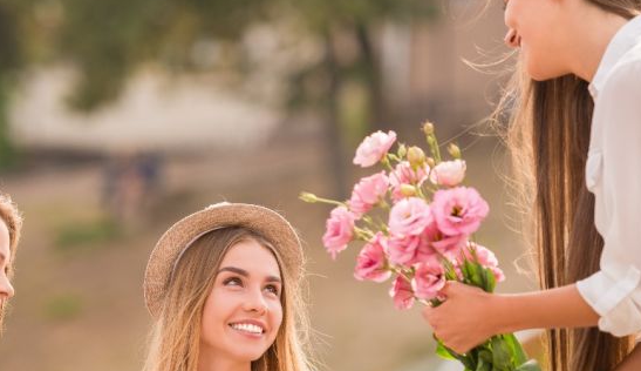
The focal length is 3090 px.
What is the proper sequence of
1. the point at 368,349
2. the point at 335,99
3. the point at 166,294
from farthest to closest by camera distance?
the point at 335,99
the point at 368,349
the point at 166,294

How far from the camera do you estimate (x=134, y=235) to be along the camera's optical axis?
1913 inches

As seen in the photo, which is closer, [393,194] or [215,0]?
[393,194]

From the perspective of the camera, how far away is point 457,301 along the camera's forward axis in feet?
19.9

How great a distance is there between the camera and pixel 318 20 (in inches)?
1620

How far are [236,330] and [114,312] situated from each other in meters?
37.0

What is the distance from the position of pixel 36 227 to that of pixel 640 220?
44962 millimetres

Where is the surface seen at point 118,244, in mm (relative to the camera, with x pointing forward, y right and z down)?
(48214, -3152, 925)

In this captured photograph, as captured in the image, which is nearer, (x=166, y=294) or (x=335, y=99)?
(x=166, y=294)

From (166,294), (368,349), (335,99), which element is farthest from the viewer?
(335,99)

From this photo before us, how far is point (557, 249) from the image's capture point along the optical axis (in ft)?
21.6

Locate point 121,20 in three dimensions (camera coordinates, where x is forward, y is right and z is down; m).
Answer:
(42.22, -2.73, -2.25)

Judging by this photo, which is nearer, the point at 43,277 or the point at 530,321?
the point at 530,321

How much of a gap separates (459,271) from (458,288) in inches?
6.4

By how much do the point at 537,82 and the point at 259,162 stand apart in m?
45.6

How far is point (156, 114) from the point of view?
60.5 metres

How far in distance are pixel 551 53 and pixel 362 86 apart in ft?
137

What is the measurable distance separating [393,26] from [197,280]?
1545 inches

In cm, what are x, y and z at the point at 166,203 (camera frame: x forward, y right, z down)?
(4945, -246, 29)

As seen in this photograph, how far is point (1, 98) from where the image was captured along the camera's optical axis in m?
54.7

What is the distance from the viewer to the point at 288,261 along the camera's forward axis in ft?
25.4

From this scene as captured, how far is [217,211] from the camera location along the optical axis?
7677mm

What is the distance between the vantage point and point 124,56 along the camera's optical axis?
42840 millimetres
